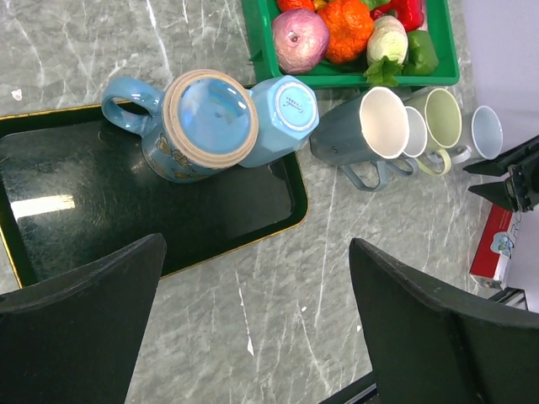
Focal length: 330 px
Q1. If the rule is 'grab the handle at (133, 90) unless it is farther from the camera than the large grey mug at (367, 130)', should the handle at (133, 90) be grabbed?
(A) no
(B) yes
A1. (B)

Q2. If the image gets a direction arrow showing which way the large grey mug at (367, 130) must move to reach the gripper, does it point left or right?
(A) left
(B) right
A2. (A)

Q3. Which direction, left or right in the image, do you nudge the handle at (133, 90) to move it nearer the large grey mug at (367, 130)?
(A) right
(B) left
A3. (A)

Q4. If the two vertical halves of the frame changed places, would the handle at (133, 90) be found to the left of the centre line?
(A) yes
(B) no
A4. (B)

